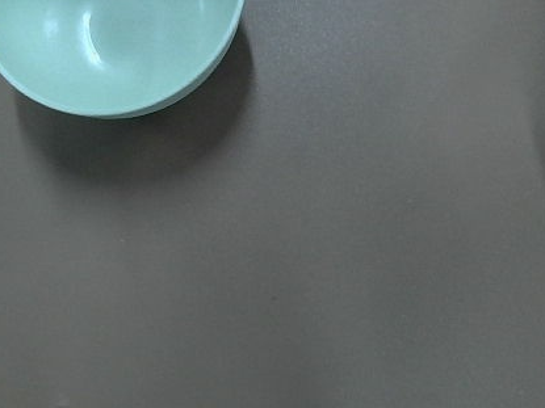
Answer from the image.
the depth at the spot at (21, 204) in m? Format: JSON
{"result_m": 0.330}

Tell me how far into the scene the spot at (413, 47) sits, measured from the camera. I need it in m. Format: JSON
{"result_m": 0.328}

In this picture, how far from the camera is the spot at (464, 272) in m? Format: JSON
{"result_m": 0.314}

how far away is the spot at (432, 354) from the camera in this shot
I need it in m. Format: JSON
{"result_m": 0.310}

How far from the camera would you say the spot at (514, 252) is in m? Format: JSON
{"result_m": 0.314}

